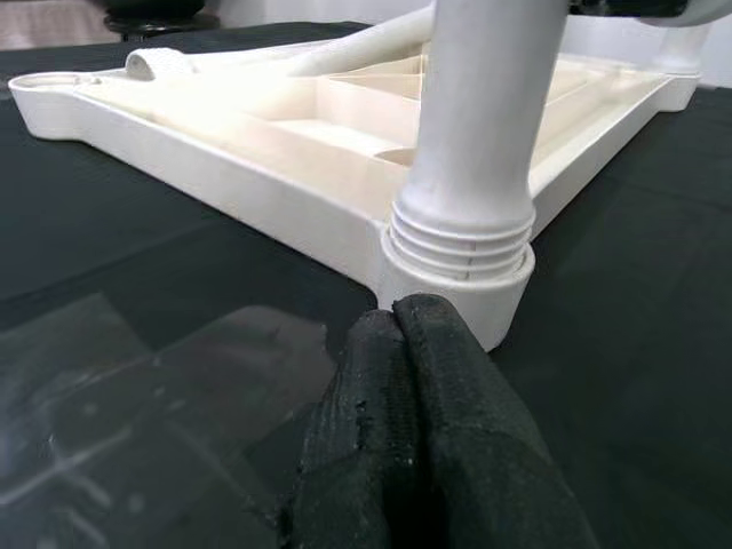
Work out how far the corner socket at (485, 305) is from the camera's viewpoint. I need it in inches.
Maybe 5.6 inches.
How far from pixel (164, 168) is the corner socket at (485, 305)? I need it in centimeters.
About 19.5 centimeters, straight-line.
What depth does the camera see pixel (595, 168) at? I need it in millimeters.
296 millimeters from the camera.
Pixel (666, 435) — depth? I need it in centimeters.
About 13.9 centimeters from the camera.
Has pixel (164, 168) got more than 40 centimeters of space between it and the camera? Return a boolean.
false
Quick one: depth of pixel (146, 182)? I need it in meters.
Roughly 0.256 meters from the viewpoint.
